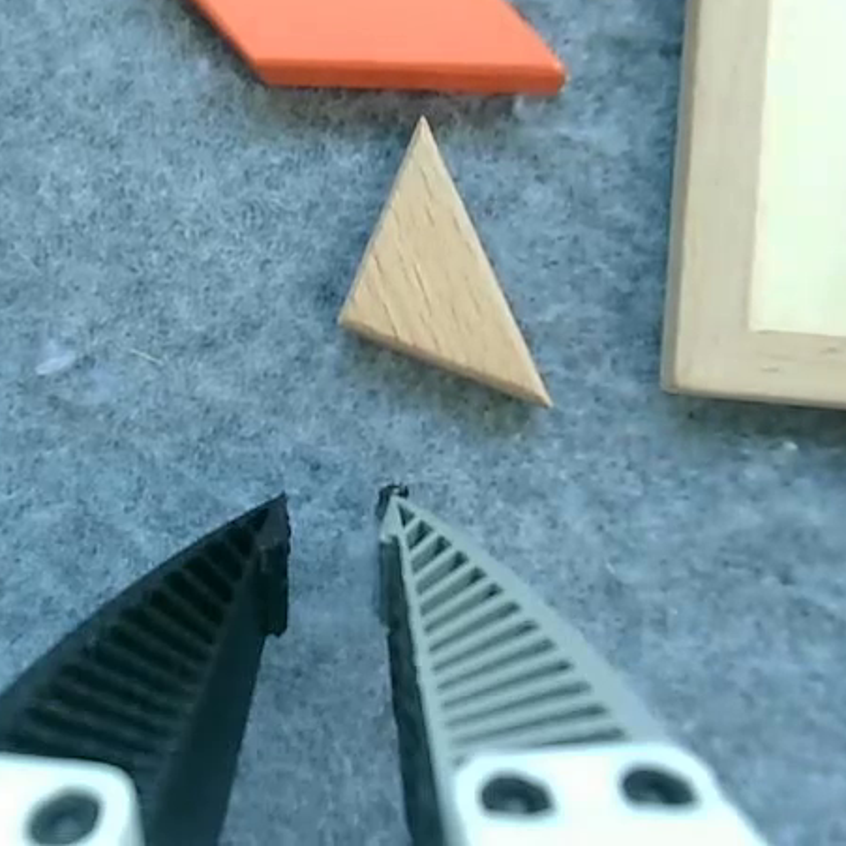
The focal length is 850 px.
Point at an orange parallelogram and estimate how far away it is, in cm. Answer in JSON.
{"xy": [319, 15], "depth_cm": 13.4}
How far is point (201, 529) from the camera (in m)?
0.139
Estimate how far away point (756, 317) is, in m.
0.126
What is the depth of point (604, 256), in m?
0.134
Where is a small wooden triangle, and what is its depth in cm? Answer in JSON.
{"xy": [426, 297], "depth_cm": 12.9}
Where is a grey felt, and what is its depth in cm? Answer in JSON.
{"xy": [40, 256], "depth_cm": 14.8}
